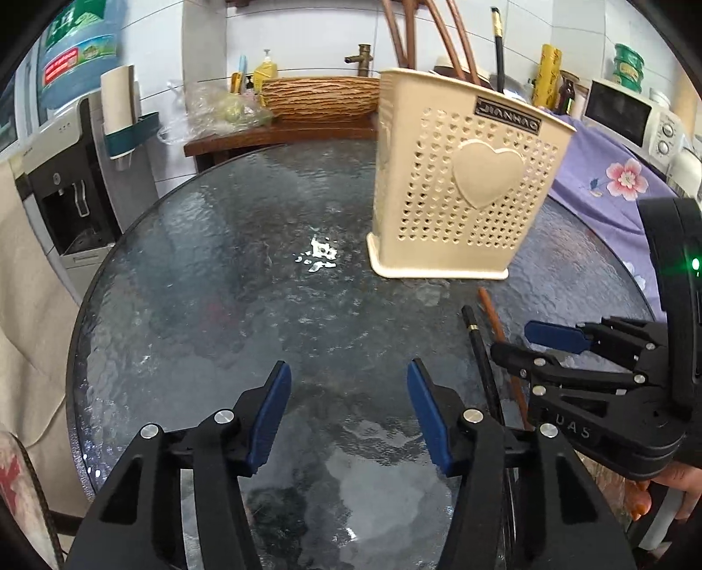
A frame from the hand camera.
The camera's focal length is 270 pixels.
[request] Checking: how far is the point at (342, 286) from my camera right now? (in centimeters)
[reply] Around 21.1 cm.
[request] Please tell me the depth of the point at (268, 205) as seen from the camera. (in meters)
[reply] It's roughly 0.299 m from the lens.
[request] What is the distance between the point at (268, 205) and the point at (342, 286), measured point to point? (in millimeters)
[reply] Somewhere around 162 mm.
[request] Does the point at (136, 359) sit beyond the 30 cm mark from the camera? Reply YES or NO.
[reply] NO
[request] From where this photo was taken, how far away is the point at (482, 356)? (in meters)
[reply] I'd estimate 0.166 m.
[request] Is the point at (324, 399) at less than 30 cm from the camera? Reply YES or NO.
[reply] YES
